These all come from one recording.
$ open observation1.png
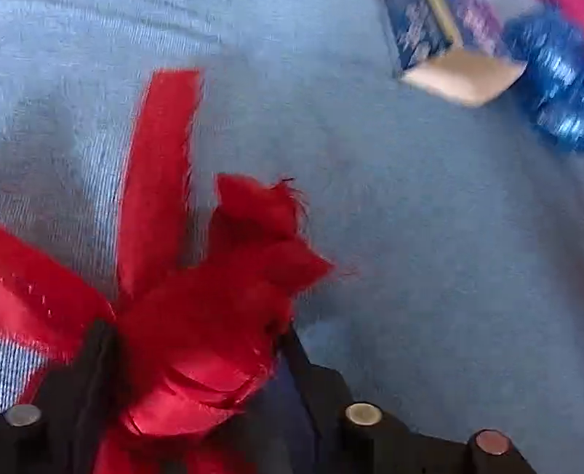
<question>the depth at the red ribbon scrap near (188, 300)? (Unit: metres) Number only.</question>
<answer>0.107</answer>
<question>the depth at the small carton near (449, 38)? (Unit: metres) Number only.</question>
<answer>0.215</answer>
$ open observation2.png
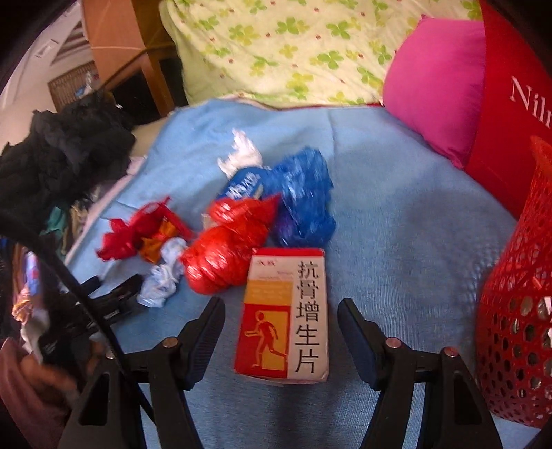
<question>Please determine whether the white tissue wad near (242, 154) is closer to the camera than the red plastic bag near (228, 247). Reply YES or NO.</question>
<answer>NO.</answer>
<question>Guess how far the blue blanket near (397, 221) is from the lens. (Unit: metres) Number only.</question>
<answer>0.191</answer>
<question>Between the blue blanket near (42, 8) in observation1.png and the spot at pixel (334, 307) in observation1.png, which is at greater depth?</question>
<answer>blue blanket near (42, 8) in observation1.png</answer>
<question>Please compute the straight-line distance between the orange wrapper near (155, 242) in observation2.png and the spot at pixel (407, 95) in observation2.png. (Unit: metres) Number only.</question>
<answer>0.503</answer>
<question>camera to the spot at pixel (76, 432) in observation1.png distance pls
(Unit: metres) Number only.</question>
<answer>0.069</answer>
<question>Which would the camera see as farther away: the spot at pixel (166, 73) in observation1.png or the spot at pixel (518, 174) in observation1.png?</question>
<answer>spot at pixel (518, 174) in observation1.png</answer>
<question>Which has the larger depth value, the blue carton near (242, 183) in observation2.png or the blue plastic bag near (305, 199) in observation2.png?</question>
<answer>blue carton</answer>
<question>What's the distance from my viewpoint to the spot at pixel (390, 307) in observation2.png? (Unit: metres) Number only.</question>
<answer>0.142</answer>
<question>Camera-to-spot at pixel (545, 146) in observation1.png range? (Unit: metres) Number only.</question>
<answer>0.251</answer>
